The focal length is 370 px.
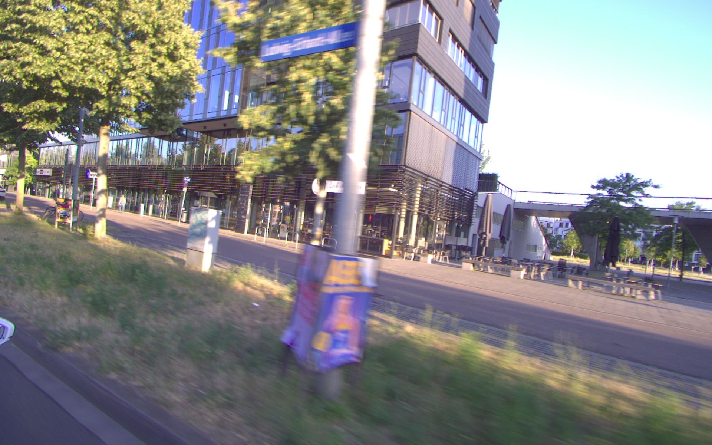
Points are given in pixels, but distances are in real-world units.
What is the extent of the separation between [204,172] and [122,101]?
2375 centimetres

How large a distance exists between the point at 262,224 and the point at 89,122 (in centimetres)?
1237

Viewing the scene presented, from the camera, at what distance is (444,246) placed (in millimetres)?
25941

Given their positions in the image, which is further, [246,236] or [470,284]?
[246,236]

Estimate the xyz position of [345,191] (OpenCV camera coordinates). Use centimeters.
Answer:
(-10, -31, 292)

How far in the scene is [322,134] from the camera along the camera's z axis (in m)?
5.61

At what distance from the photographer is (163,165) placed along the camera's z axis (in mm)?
35850

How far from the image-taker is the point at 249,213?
27.1m

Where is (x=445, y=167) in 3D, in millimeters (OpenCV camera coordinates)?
(5851, -4144, 24404)

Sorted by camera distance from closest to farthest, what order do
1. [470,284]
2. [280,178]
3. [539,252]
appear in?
[280,178] < [470,284] < [539,252]

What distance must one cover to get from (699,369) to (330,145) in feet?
23.7

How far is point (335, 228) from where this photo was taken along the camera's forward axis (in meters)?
2.95

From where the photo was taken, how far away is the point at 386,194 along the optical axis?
78.4 ft

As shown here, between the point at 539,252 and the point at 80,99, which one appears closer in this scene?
the point at 80,99

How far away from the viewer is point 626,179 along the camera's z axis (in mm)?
28748

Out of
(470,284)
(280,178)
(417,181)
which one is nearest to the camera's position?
(280,178)

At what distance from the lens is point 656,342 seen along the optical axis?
26.2 feet

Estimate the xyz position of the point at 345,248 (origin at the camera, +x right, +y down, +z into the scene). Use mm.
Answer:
(-98, 121, 2920)

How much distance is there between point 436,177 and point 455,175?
9.23 ft

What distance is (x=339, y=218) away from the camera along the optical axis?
2940 mm

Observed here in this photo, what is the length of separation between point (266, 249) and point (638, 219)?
2603 centimetres

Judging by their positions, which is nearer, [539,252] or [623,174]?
[623,174]

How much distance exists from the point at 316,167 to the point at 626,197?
31424 mm
